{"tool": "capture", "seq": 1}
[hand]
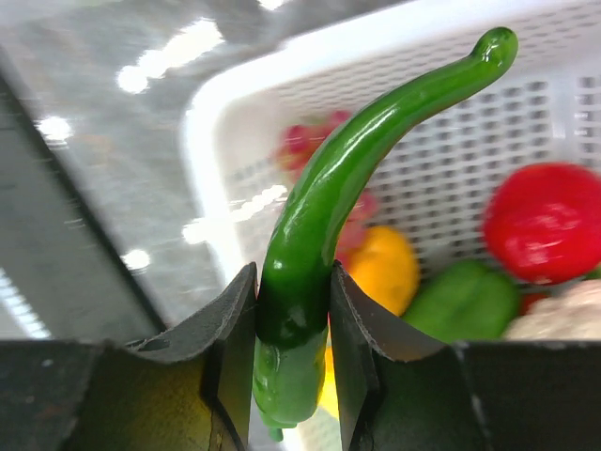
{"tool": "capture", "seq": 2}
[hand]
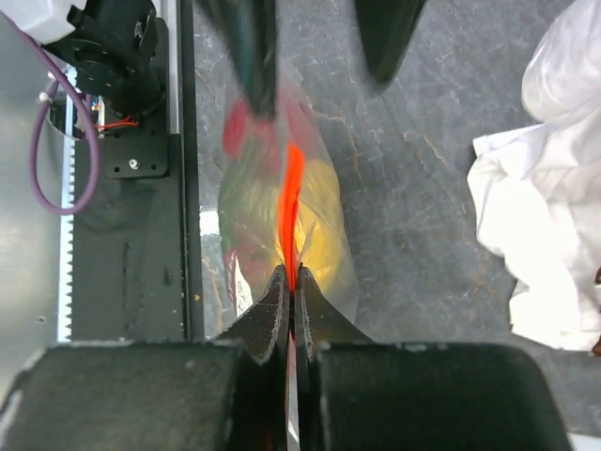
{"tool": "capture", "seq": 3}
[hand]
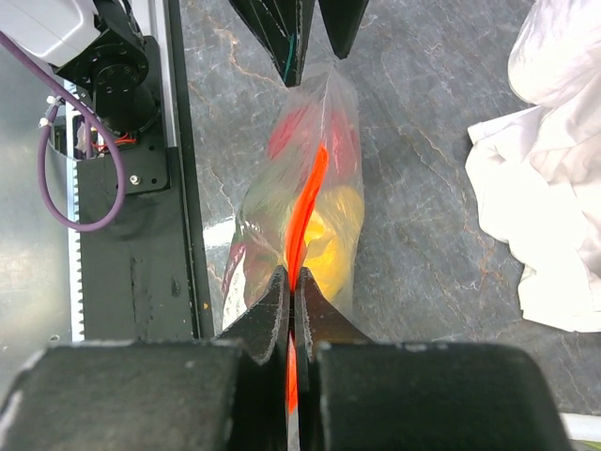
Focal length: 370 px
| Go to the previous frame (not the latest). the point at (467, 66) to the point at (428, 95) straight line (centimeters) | 6.6 |
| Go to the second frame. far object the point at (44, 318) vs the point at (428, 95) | point at (428, 95) |
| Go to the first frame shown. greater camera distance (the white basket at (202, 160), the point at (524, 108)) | point at (524, 108) |
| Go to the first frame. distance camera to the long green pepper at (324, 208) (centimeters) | 11.8 |
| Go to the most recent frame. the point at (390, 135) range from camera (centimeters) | 42.8 |
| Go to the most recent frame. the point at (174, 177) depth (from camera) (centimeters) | 41.7 |
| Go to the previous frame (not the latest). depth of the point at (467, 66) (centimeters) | 45.0 |
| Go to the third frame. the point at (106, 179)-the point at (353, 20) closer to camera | point at (353, 20) |
